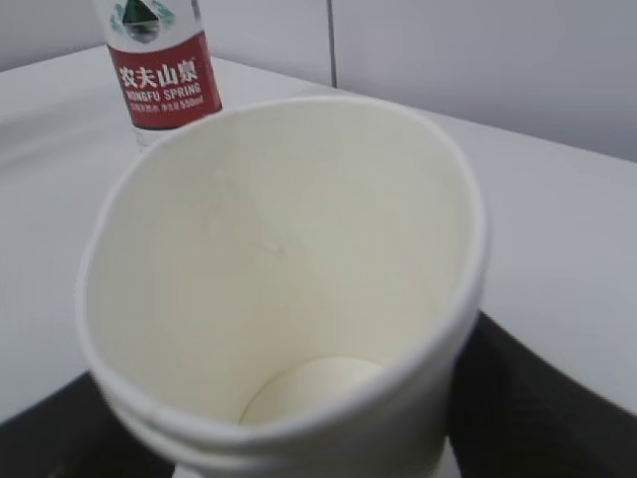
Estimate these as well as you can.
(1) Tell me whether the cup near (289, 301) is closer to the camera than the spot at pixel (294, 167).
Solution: No
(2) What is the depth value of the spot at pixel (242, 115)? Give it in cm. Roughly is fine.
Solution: 12 cm
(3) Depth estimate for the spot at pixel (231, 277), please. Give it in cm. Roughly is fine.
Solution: 13 cm
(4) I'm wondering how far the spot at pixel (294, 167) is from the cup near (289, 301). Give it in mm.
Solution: 43 mm
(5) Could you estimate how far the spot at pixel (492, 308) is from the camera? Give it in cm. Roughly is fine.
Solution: 22 cm
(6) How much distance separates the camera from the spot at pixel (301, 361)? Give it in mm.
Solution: 160 mm
